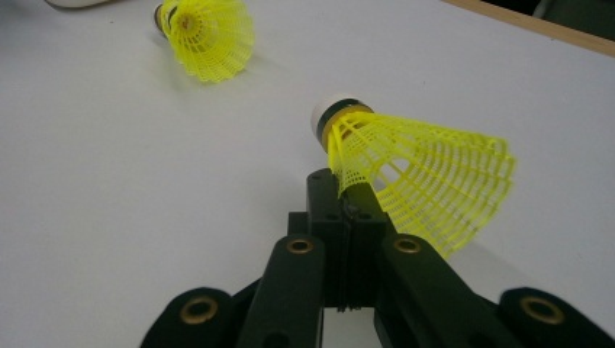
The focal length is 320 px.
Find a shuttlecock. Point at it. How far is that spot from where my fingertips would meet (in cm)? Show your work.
Where the fingertips would meet: at (331, 192), depth ~ 11.2 cm
Shuttlecock: at (206, 25), depth ~ 25.8 cm
Ahead = object depth - fingertip depth = 25.8 - 11.2 = 14.6 cm
Right of the fingertips ~ -9.1 cm
Down from the fingertips ~ -12.9 cm
Total distance = sqrt(ahead**2 + right**2 + down**2) = sqrt(14.6**2 + (-9.1)**2 + (-12.9)**2) = 21.5 cm
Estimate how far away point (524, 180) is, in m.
0.194
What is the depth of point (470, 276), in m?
0.153
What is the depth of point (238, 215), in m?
0.169
